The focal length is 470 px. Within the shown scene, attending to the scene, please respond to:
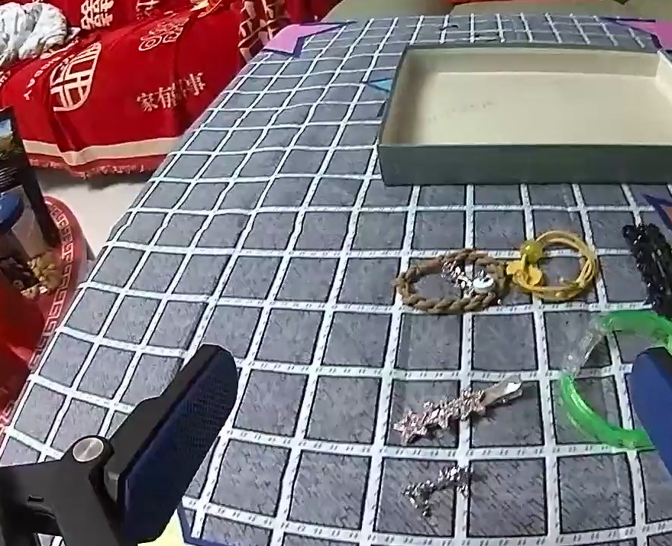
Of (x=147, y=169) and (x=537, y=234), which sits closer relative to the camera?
(x=537, y=234)

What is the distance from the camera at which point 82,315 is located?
0.306 m

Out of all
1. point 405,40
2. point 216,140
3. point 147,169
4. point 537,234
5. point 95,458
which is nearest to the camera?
point 95,458

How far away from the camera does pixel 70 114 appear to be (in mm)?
1329

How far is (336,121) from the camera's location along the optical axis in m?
0.429

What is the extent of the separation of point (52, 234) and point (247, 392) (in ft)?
2.212

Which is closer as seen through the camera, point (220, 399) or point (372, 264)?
point (220, 399)

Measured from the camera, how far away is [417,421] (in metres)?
0.214

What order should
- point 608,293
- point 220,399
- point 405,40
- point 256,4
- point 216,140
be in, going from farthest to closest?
point 256,4 → point 405,40 → point 216,140 → point 608,293 → point 220,399

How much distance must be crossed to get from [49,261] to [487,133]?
697 mm

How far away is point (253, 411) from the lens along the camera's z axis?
23.7 centimetres

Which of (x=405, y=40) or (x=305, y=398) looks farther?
(x=405, y=40)

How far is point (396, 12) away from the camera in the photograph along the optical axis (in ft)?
2.886

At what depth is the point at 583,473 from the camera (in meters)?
0.175

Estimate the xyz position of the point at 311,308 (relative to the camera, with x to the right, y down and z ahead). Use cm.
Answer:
(-1.5, 2.1, 27.8)

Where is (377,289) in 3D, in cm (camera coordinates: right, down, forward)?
(2.4, 1.0, 27.8)

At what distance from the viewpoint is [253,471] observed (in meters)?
0.213

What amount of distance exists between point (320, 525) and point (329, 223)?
20.1 cm

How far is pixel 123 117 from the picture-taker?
1.307 meters

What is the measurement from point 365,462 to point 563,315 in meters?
0.131

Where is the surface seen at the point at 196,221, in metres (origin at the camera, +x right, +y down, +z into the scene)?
(-0.110, -0.037, 0.357)

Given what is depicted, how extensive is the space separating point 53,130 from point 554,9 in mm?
1590

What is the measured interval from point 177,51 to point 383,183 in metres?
1.087
